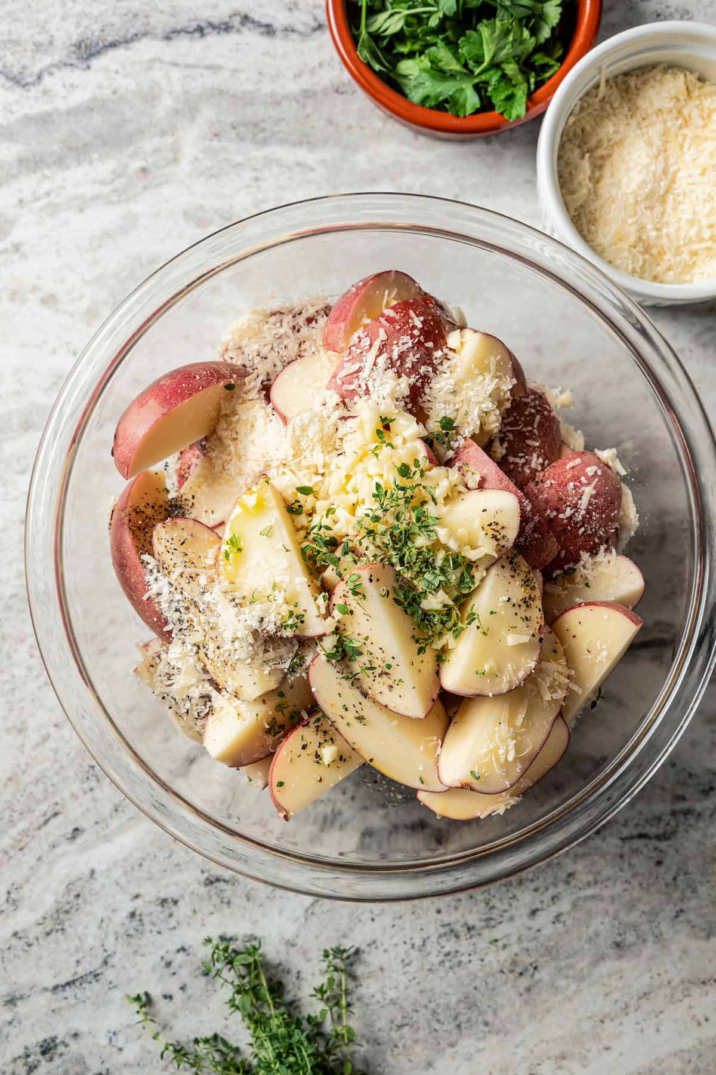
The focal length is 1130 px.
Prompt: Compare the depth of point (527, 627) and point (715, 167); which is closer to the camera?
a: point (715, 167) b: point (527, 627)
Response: b

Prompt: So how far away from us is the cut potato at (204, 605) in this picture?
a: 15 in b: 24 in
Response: a

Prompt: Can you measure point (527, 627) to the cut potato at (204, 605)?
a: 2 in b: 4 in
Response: b

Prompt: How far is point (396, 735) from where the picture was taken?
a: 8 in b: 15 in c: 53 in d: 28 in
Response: b

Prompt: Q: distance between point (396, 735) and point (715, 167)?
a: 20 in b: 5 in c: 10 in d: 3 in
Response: c

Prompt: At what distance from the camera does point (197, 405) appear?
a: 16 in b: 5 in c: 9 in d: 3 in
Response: a

